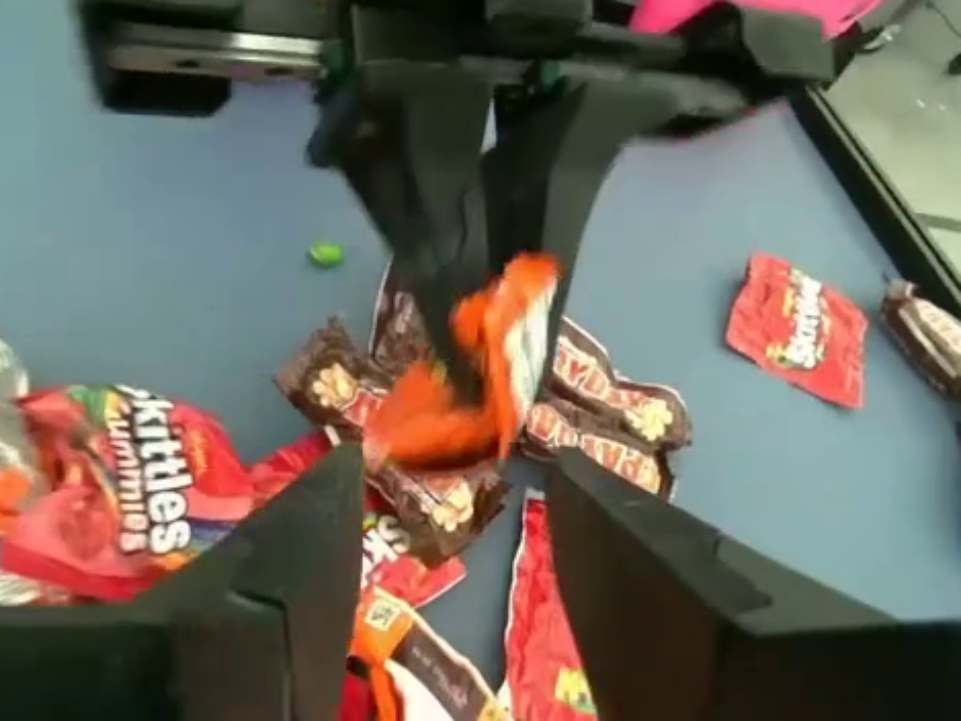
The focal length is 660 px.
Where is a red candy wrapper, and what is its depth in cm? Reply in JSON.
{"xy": [798, 324], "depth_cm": 34.7}
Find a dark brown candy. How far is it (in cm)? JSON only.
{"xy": [939, 343], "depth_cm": 35.3}
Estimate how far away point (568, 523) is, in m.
0.094
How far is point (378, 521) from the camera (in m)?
0.226
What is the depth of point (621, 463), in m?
0.242
